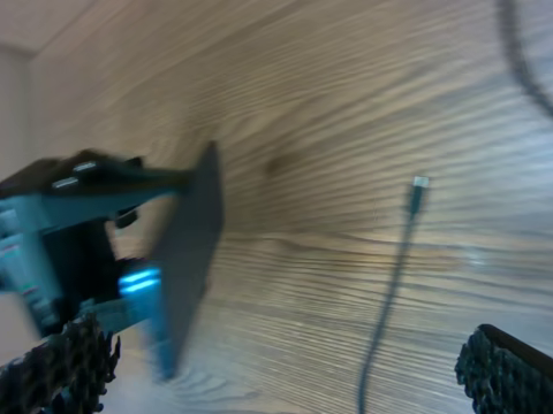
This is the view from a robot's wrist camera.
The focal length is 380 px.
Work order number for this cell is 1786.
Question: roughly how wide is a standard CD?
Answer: A standard CD is about 12 cm across.

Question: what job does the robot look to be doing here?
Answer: It looks like it's getting ready to pick up or plug in a cable.

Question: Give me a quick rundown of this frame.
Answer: A wrist view of a wood-grain surface with a dark cable ending in a metal-tipped plug, part of another dark cord at the upper right, a blurry dark device with a glowing blue light and a flat panel on the left, and textured black gripper fingers at the bottom corners.

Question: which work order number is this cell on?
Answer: 1786

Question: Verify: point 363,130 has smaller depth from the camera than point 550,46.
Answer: No.

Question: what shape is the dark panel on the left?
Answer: flat, thin slab

